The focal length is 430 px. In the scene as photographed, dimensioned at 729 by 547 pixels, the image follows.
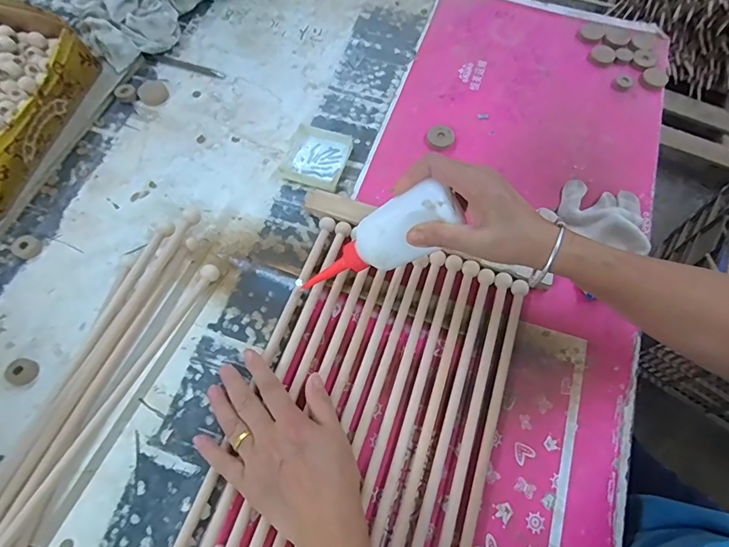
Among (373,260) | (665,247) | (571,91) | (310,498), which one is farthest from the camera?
(665,247)

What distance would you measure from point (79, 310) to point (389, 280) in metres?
0.33

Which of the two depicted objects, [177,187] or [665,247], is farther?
[665,247]

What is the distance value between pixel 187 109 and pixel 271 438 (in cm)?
44.3

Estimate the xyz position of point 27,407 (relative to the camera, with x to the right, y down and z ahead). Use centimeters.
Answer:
(-31.9, 12.9, 45.3)

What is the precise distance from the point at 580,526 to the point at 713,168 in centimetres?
126.2

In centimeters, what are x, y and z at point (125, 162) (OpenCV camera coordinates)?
(-29.0, -13.7, 56.9)

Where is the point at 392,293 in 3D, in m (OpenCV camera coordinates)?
(0.033, 0.022, 0.475)

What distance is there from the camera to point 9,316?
495 mm

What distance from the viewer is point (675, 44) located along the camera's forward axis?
1225mm

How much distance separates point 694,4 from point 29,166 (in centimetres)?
158.2

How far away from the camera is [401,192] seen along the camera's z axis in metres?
0.39

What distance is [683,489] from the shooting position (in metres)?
0.45

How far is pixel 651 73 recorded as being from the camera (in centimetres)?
57.0

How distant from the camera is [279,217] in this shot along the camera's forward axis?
52.7 centimetres

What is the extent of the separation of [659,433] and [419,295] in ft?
2.95

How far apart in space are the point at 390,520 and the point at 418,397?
0.366 feet

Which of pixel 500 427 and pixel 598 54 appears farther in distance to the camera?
pixel 598 54

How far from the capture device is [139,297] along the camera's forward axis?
1.589ft

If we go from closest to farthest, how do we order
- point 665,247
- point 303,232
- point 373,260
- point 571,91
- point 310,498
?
point 310,498
point 373,260
point 303,232
point 571,91
point 665,247

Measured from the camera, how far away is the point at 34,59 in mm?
579

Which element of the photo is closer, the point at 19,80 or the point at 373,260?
the point at 373,260

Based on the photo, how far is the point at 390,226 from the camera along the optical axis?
15.21 inches
